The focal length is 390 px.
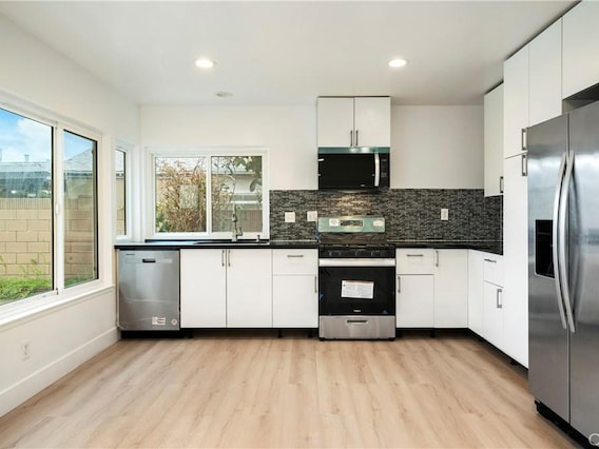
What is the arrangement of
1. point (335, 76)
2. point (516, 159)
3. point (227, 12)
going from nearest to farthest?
point (227, 12)
point (516, 159)
point (335, 76)

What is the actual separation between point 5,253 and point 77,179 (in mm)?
926

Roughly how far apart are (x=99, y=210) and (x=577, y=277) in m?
3.60

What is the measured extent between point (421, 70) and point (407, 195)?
1.45 metres

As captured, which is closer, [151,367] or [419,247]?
[151,367]

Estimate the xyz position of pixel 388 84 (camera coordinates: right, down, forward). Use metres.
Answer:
(0.82, -1.28, 3.49)

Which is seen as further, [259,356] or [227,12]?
[259,356]

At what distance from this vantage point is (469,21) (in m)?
2.33

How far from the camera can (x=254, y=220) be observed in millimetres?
4355

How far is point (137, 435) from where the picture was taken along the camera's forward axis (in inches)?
80.1

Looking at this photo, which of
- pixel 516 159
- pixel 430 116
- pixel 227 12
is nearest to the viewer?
pixel 227 12

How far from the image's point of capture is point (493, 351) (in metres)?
3.27

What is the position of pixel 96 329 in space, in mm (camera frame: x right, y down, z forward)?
(-1724, 893, 3339)

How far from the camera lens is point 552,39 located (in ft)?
7.62

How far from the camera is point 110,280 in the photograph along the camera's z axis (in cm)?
362

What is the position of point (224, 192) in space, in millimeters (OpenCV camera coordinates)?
(-845, -362, 4367)

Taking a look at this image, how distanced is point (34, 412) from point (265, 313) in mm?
1862

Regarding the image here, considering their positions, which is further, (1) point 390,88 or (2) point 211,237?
(2) point 211,237

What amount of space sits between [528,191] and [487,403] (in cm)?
131

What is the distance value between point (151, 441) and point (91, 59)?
2.69 meters

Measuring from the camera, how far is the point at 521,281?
2656 mm

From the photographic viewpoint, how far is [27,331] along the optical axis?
252 centimetres

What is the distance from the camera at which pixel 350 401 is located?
7.82 feet
